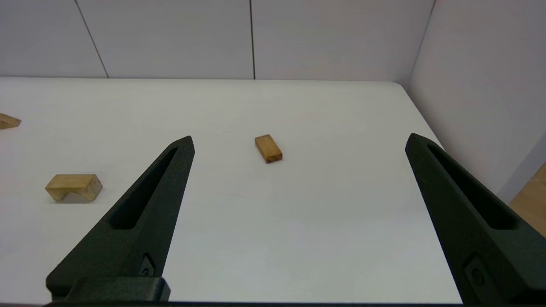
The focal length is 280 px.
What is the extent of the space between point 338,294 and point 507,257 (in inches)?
10.21

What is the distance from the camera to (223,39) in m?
0.63

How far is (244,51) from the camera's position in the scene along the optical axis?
0.65 meters

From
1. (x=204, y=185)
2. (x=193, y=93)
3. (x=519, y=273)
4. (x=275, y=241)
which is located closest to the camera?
(x=519, y=273)

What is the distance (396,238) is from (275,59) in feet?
1.58

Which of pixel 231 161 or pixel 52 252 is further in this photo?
pixel 231 161

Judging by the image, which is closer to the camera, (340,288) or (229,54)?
(340,288)

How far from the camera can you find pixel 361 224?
14.31 inches

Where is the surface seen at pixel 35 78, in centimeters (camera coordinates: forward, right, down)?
(72.5, -63.1, -20.2)

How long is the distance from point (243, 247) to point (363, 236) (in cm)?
15.1

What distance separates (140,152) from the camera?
0.48 metres

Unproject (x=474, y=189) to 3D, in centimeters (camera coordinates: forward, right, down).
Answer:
(9.1, 6.7, 1.1)

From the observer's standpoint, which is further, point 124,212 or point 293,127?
point 293,127

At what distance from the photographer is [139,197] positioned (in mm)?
90

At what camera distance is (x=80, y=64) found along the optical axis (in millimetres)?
689

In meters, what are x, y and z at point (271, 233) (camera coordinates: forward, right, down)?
(0.353, -0.003, 0.101)

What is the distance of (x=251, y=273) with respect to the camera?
313mm

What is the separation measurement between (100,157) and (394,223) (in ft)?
1.57

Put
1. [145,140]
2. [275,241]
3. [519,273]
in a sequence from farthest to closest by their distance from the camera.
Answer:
[145,140]
[275,241]
[519,273]

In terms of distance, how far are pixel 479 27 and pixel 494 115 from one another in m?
0.15

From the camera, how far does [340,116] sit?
22.31 inches

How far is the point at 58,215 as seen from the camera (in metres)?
0.38

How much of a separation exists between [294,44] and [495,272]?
628 millimetres
